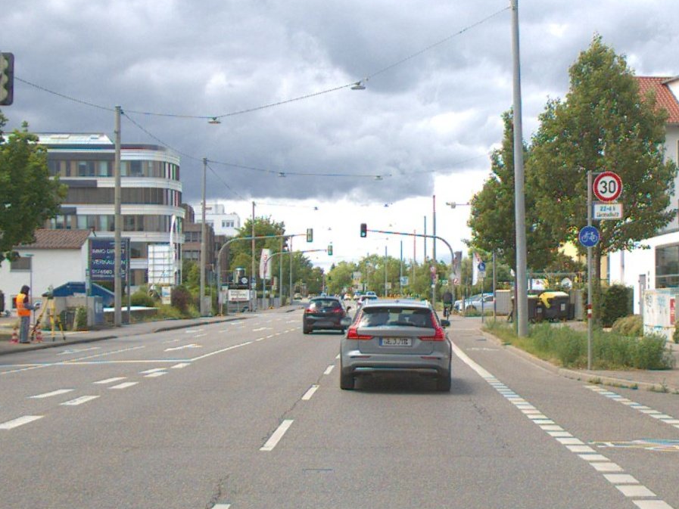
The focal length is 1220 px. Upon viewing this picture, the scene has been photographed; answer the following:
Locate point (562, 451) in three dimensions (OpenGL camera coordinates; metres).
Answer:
(2.19, -1.85, -11.88)

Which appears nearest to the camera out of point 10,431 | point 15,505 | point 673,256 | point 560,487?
point 15,505

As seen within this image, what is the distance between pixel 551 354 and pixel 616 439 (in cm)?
1580

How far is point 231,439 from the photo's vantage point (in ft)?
42.3

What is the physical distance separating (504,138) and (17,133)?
18.7 metres

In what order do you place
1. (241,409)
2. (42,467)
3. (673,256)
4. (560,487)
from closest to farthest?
1. (560,487)
2. (42,467)
3. (241,409)
4. (673,256)

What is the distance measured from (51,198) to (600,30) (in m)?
23.8

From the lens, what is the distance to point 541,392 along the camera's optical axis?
762 inches

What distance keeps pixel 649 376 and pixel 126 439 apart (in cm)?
1246

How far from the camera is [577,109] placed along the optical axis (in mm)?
28257

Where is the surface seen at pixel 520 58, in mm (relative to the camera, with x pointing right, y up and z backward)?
(5954, 6136, -40059)

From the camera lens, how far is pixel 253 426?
46.2ft

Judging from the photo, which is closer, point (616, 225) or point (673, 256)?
point (616, 225)

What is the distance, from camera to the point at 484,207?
4860cm

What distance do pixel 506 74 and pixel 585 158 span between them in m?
12.7

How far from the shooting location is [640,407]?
55.6 feet

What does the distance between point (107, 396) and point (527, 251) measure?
31785 millimetres

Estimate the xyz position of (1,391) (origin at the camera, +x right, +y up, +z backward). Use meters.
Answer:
(-5.21, -2.03, -19.25)

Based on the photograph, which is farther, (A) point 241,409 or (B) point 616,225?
(B) point 616,225

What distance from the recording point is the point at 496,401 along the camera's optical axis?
1772cm

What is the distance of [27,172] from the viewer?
44941 mm

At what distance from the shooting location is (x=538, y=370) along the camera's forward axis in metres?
25.5

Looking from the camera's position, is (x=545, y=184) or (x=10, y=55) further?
(x=545, y=184)
